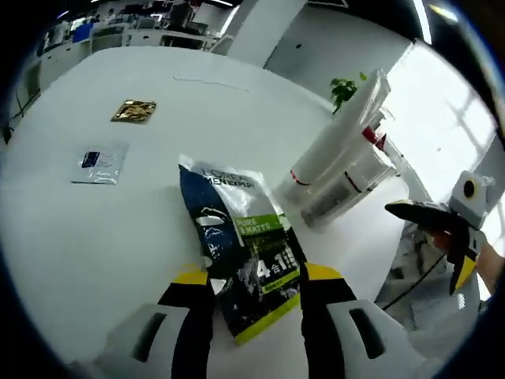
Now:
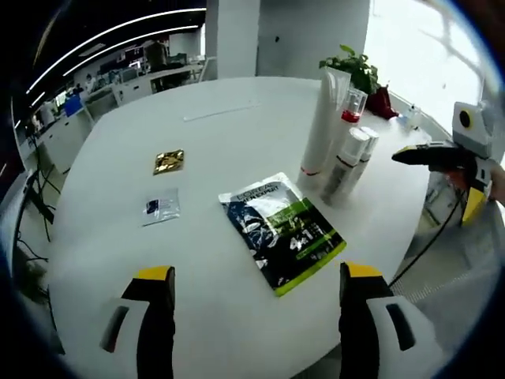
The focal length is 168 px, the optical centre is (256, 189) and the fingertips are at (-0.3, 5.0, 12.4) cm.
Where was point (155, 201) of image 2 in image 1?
[96, 153]
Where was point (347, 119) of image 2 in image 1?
[367, 137]
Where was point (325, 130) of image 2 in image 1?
[343, 136]
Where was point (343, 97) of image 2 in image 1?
[372, 111]
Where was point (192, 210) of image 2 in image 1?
[134, 179]
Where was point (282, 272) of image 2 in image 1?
[246, 309]
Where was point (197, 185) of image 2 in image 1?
[153, 148]
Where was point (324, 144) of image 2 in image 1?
[332, 155]
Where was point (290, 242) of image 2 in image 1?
[258, 265]
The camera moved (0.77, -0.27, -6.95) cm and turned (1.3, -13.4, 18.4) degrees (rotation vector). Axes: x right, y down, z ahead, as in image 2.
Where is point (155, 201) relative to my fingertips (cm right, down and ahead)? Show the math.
Same point in image 1: (96, 153)
Lens distortion: too large to triangulate
Depth: about 23.5 cm
Right of the camera: about -16.3 cm
Down from the camera: about 1.9 cm
Offset = (right, down, depth) - fingertips = (-16.3, 1.9, 23.5) - (-0.3, 5.0, 12.4) = (-16.0, -3.1, 11.1) cm
Between the fingers? no
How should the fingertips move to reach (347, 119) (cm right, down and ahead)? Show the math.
Same point in image 1: (367, 137)
Lens distortion: significant, but it mostly cancels in the depth
With the camera's turn undone = (367, 137) rotated by (-1.3, 13.4, -18.4) degrees = (404, 86)
Parallax in x = 404 - 347 = 57 px
Pixels from centre = 404 - 256 = 148 px
Depth = (focal length * move right - pixels from centre * move ahead) / parallax = (168 * 0.77 - 148 * (-6.95)) / 57 = (129.36 - (-1028.6)) / 57 = 1157.96 / 57 = 20.3 cm
Right of the camera: about 13.3 cm
Down from the camera: about -10.2 cm
Offset = (right, down, depth) - fingertips = (13.3, -10.2, 20.3) - (-0.3, 5.0, 12.4) = (13.6, -15.2, 7.9) cm
Between the fingers? no
